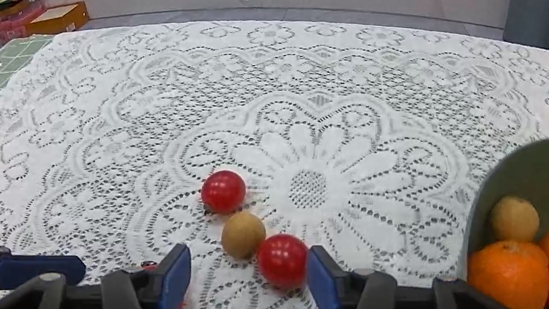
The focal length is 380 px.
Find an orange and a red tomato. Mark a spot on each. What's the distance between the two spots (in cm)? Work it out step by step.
Orange: at (508, 271), depth ≈ 12.3 cm
Red tomato: at (281, 255), depth ≈ 20.4 cm
Gap across the image ≈ 8.7 cm
Depth gap = 20.4 − 12.3 = 8.1 cm
Total distance = √(gap across the image² + depth gap²) = √(8.7² + 8.1²) = 11.9 cm
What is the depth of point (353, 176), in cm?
27.4
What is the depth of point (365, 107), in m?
0.34
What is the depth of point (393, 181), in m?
0.27
